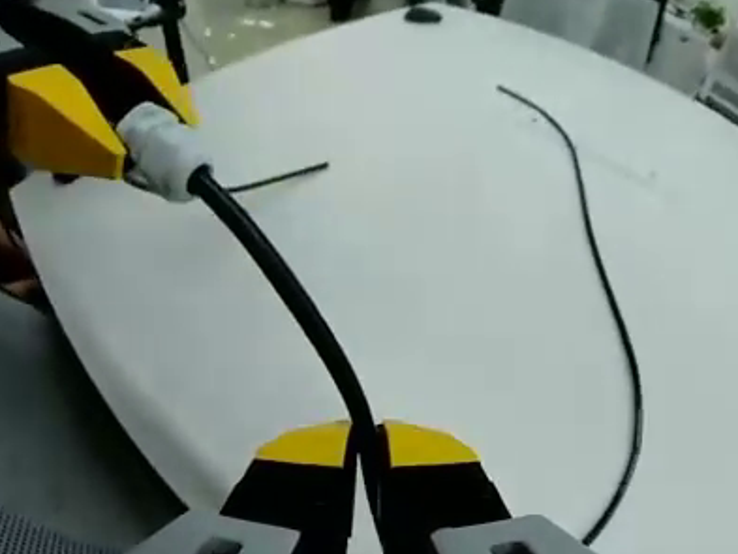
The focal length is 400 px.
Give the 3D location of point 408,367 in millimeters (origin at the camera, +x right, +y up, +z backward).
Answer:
(28, -64, -277)

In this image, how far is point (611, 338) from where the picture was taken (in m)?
0.290

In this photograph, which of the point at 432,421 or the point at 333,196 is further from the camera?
the point at 333,196

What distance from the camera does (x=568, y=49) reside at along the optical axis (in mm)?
802

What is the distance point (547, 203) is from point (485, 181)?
7.4 centimetres

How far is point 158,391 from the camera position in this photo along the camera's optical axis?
252 millimetres

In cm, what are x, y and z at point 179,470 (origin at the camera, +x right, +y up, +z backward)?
(-12.1, -13.1, -21.9)

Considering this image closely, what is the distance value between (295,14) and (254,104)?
364.1cm

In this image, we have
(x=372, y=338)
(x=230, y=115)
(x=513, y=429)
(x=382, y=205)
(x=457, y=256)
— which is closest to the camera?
(x=513, y=429)

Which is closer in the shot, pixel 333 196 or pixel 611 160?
pixel 333 196

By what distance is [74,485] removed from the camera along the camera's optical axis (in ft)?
0.600

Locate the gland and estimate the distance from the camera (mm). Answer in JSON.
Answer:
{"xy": [168, 156], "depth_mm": 94}

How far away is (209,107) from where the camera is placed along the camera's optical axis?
0.514 metres

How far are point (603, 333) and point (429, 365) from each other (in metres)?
0.156

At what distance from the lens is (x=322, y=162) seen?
0.428m

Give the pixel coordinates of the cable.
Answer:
(278, 275)

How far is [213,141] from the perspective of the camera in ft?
1.488

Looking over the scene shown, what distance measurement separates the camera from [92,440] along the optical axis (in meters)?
0.221

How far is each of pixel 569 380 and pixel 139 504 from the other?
12.49 inches
